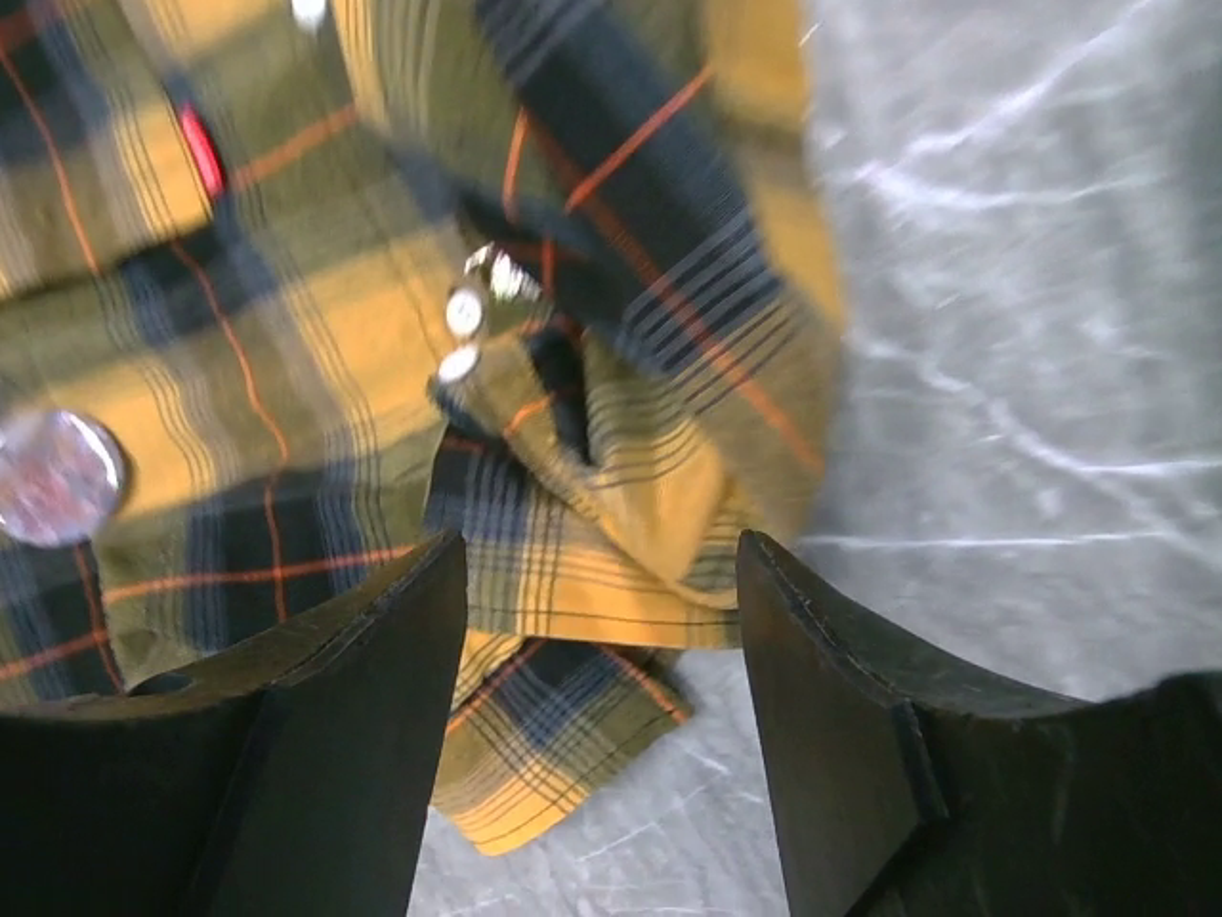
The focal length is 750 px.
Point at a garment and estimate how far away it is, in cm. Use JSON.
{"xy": [252, 335], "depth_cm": 23.7}
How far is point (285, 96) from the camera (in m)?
0.216
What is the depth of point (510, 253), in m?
0.198
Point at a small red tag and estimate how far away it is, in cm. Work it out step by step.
Pixel: (201, 148)
Edge pixels: (185, 107), (219, 194)
Apparent size = sqrt((219 - 185)^2 + (194 - 107)^2) = 93 px
Actual size ≈ 2.7 cm
Depth = focal length * actual size / apparent size = 750 * 2.7 / 93 = 21.8 cm
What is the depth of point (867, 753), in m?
0.068
